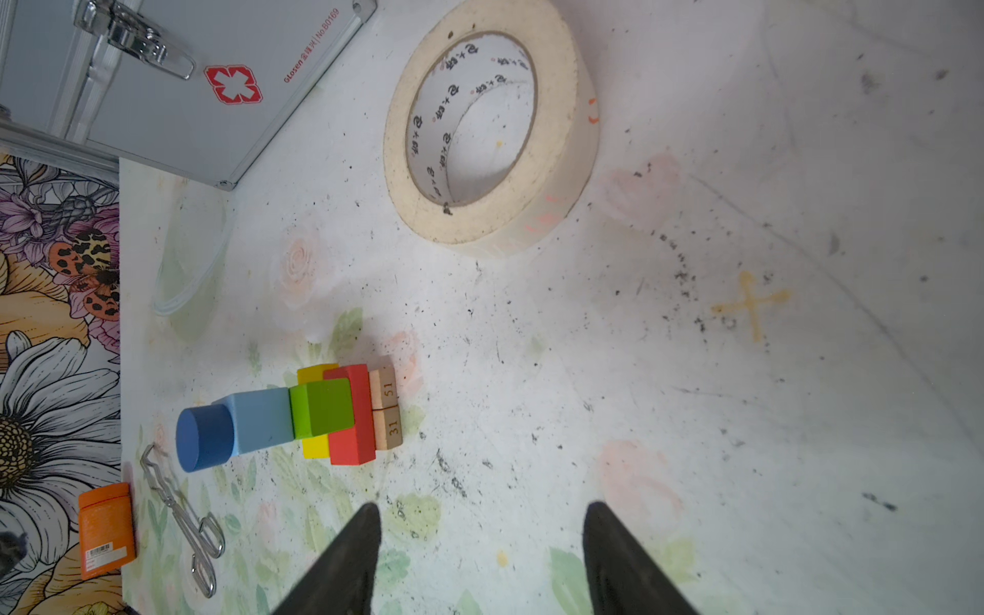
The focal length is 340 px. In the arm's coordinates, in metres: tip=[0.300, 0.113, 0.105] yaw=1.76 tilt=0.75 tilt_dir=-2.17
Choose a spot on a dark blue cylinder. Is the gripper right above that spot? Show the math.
Dark blue cylinder: pixel (203, 434)
Spot straight below the gripper: (583, 438)
Offset right in the picture ≈ -0.156 m
Offset up in the picture ≈ 0.003 m
Picture right, in the arm's axes = (cos(yaw), sin(yaw)) = (cos(1.76), sin(1.76)) = (-0.188, 0.982)
Picture up, in the arm's axes = (-sin(yaw), cos(yaw)) = (-0.982, -0.188)
Move = offset right · picture right + offset up · picture up = -0.156 · (-0.188, 0.982) + 0.003 · (-0.982, -0.188) = (0.026, -0.154) m
Goal = tip + move = (0.300, 0.113) + (0.026, -0.154) = (0.326, -0.041) m
Length of the move = √(0.026² + (-0.154)²) = 0.156 m
Lined up (within 0.02 m)? 0.156 ≥ 0.02, so no
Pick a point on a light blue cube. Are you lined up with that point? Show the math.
Light blue cube: pixel (258, 408)
Spot straight below the gripper: (583, 438)
Offset right in the picture ≈ -0.157 m
Offset up in the picture ≈ 0.012 m
Picture right, in the arm's axes = (cos(yaw), sin(yaw)) = (cos(1.76), sin(1.76)) = (-0.188, 0.982)
Picture up, in the arm's axes = (-sin(yaw), cos(yaw)) = (-0.982, -0.188)
Move = offset right · picture right + offset up · picture up = -0.157 · (-0.188, 0.982) + 0.012 · (-0.982, -0.188) = (0.018, -0.156) m
Goal = tip + move = (0.300, 0.113) + (0.018, -0.156) = (0.318, -0.043) m
Length of the move = √(0.018² + (-0.156)²) = 0.157 m
Lined up (within 0.02 m)? 0.157 ≥ 0.02, so no
